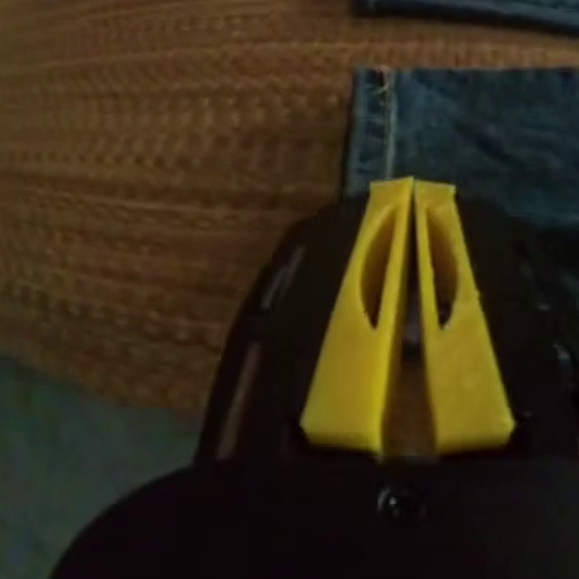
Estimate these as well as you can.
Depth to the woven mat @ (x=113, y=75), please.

~36.6 cm.

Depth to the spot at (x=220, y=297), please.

~23.7 cm.

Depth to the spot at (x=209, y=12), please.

~37.5 cm.

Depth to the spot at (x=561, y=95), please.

~21.7 cm.

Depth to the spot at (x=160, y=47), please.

~36.8 cm.

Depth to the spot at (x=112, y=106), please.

~34.4 cm.

